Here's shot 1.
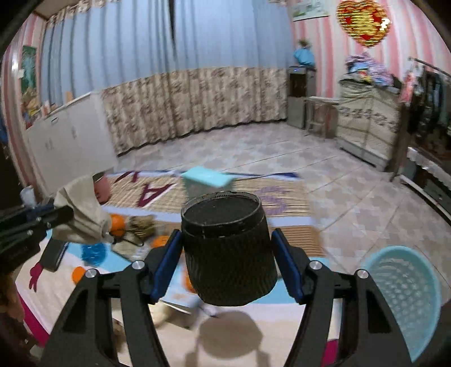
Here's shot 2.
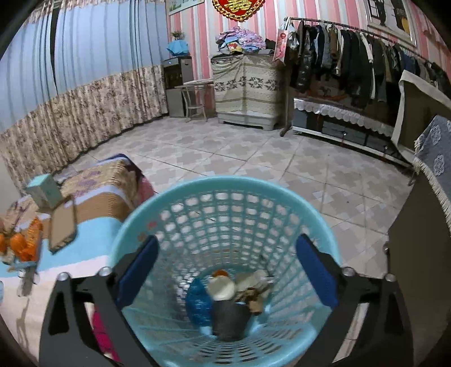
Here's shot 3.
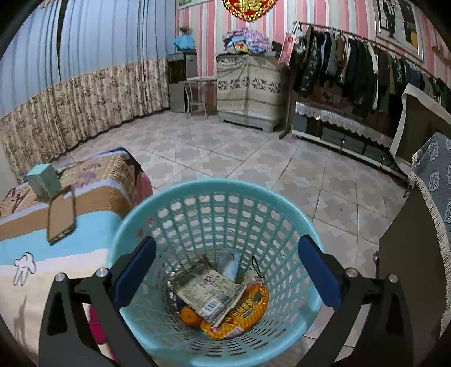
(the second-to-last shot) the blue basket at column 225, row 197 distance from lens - 26.7 centimeters
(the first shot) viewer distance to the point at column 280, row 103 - 265.9 centimeters
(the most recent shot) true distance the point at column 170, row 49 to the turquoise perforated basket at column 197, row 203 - 315.0 centimeters
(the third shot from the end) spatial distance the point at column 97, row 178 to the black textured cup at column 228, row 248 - 50.3 centimeters
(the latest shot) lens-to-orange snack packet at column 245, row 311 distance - 25.0 centimeters
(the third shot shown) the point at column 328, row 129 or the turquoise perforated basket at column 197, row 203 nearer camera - the turquoise perforated basket at column 197, row 203
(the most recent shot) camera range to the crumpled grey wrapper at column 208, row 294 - 26.4 centimeters
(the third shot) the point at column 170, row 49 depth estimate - 218.3 centimeters
